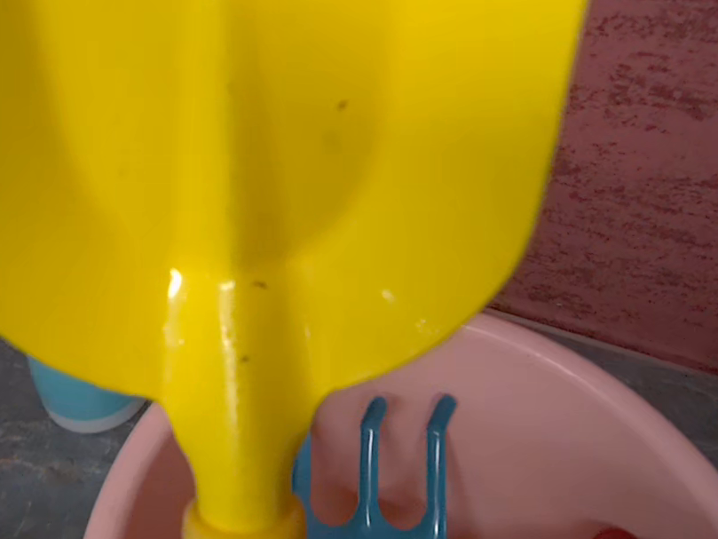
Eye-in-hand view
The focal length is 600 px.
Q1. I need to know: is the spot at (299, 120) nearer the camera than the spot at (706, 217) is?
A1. yes

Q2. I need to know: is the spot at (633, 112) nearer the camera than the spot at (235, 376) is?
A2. no

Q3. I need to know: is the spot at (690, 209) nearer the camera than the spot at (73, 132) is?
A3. no

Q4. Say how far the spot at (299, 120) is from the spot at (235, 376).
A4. Around 1.2 in.

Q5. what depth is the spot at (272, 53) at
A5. Estimated at 2.4 in.

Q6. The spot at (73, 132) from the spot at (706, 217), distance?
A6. Somewhere around 18.5 in.

